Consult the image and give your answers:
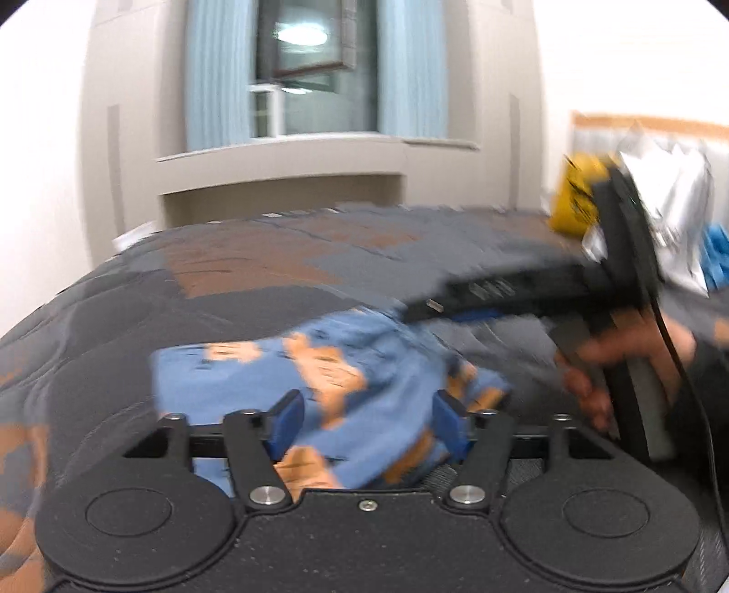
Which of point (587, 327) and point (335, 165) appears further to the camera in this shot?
point (335, 165)

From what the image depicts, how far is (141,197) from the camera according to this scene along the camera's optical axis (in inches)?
61.07

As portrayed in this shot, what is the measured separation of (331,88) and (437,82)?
0.811 m

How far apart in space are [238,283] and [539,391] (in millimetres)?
457

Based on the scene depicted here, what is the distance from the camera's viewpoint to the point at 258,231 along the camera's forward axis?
951 millimetres

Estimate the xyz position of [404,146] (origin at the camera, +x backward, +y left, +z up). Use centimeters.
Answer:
(-176.1, -18.2, 95.7)

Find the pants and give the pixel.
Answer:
[365, 365]

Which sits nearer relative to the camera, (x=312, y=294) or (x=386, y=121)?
(x=312, y=294)

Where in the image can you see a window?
(315, 64)

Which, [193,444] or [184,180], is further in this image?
[184,180]

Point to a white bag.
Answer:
(675, 205)

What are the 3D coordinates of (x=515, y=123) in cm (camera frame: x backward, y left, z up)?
(-181.3, -93.8, 124.1)

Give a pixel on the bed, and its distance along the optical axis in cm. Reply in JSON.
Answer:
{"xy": [255, 256], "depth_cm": 67.5}

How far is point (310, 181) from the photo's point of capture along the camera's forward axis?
199.7 cm

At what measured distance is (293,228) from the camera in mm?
947

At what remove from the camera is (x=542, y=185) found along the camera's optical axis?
200.7 cm

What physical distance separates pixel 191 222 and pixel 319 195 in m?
0.879

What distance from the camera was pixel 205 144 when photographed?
1.902m

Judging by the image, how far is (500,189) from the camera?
197.4 centimetres

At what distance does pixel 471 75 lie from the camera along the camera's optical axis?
67.59 inches

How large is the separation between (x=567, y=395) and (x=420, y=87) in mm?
2470
